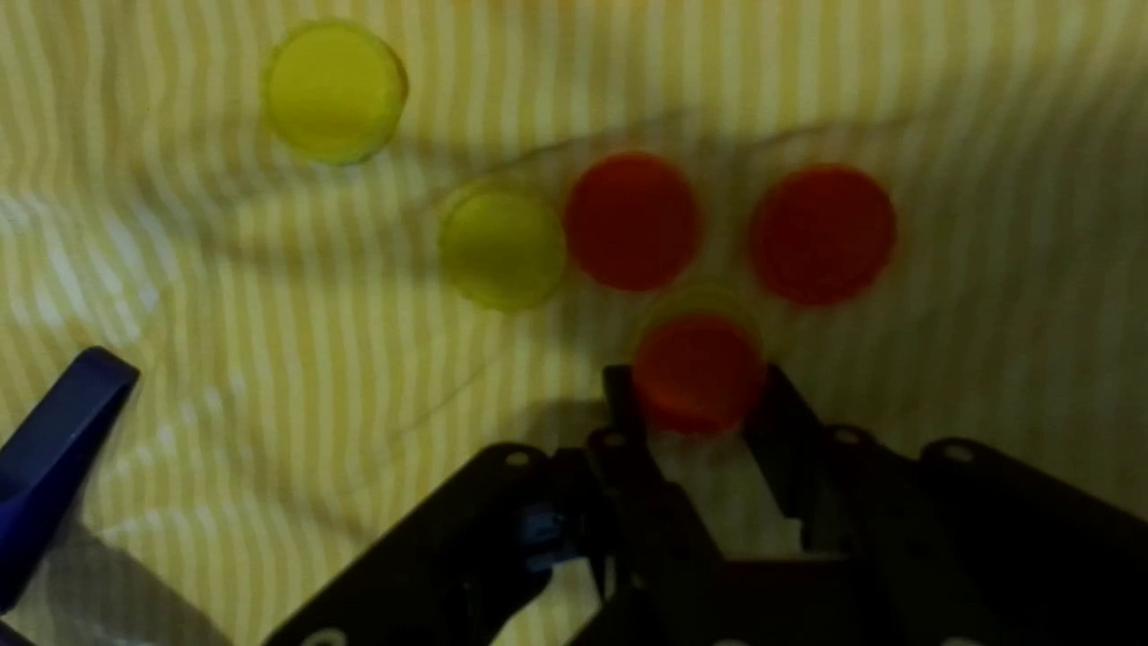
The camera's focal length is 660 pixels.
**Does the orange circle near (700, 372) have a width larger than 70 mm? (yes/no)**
no

